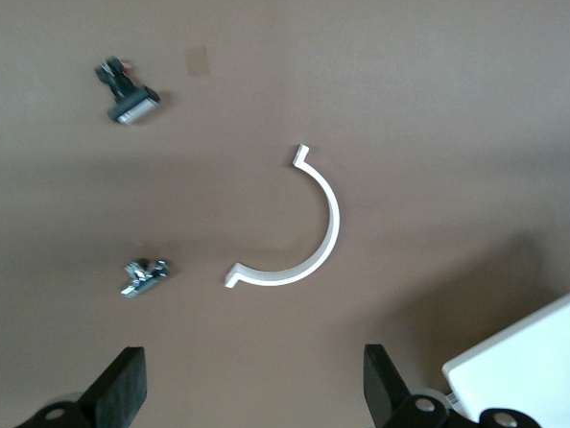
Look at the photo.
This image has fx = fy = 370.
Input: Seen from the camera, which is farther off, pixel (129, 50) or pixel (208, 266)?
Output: pixel (208, 266)
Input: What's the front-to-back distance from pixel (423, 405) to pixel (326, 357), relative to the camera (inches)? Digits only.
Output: 16.2
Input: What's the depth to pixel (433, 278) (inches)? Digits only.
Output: 19.6
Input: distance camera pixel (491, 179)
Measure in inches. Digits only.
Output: 18.5
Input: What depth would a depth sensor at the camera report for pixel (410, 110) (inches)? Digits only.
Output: 17.2
